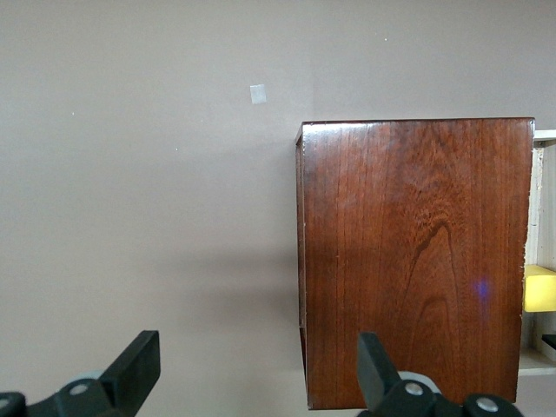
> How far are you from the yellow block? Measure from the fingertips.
17.4 in.
